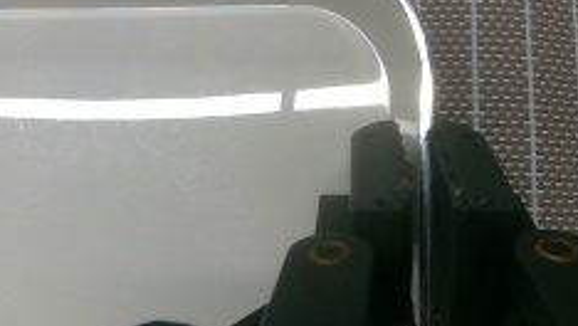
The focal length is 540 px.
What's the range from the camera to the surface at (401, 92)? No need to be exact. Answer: 103 millimeters
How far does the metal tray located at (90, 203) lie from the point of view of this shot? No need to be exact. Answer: 114 millimeters
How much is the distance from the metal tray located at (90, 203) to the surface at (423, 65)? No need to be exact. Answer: 71 millimeters
